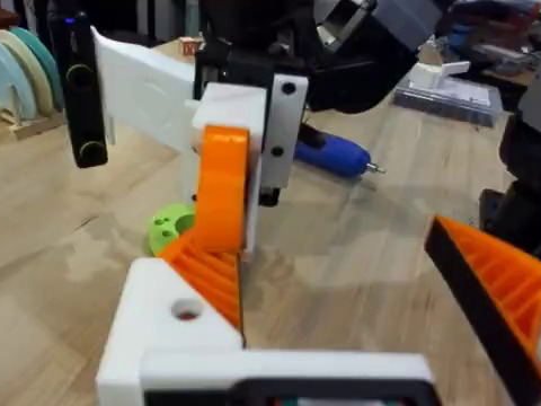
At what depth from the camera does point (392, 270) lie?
16.88 inches

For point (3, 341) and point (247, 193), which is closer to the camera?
point (247, 193)

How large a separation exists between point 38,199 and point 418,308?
1.330ft

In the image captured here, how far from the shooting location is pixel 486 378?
34.2cm

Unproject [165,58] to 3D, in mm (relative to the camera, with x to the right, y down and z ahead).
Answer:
(-70, -97, 270)

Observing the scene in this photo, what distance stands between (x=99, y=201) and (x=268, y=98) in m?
0.293

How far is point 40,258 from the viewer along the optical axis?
1.192 feet

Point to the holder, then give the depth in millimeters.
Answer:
(162,229), 392 millimeters

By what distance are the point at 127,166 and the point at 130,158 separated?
20 millimetres

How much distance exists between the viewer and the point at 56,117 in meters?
0.560

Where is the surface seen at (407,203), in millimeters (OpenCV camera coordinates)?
(173, 1, 535)

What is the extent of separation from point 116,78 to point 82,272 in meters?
0.178

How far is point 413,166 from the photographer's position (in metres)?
0.622

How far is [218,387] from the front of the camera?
0.090 meters

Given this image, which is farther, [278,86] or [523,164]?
[523,164]

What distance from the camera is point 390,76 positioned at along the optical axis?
340 mm

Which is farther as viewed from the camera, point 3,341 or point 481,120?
point 481,120

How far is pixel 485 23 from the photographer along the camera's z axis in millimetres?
1366
